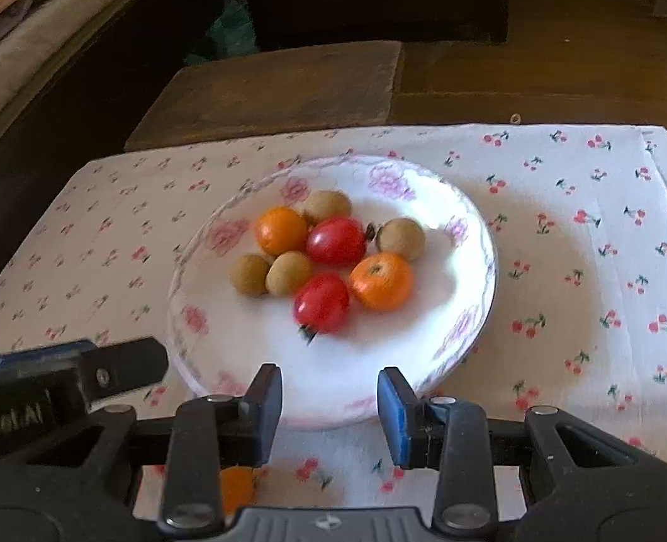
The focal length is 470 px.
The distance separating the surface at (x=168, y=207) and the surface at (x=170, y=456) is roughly 331 mm.
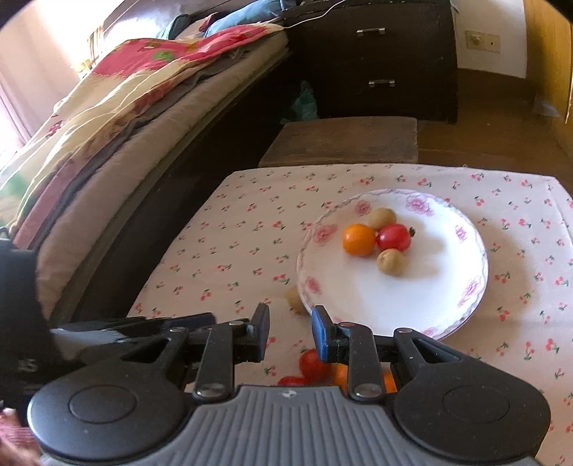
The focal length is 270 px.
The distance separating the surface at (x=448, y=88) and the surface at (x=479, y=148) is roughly 232 mm.
